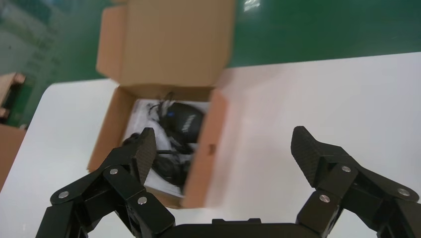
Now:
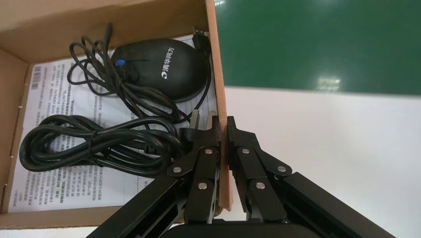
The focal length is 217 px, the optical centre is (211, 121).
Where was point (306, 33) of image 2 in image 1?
out of view
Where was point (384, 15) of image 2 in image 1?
out of view
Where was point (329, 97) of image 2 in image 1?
[353, 62]
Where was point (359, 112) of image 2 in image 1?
[391, 73]
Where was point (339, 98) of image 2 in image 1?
[364, 61]
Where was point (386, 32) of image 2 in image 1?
out of view
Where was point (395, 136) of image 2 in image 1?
out of view
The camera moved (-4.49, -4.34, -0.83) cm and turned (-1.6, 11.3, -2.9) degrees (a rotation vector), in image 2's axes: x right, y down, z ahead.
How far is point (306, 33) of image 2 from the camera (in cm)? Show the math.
Same point in image 1: out of view, so can't triangulate
Estimated depth ~ 35.7 cm
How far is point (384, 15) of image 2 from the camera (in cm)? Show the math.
Same point in image 1: out of view, so can't triangulate
Estimated depth ~ 33.0 cm
